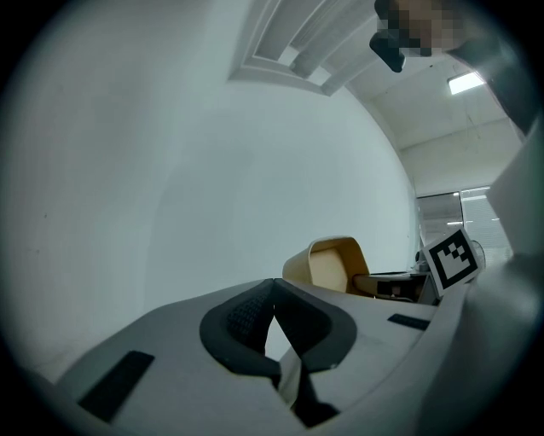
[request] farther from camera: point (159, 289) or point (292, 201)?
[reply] Point (292, 201)
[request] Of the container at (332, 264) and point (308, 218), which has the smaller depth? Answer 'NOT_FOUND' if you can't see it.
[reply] The container at (332, 264)
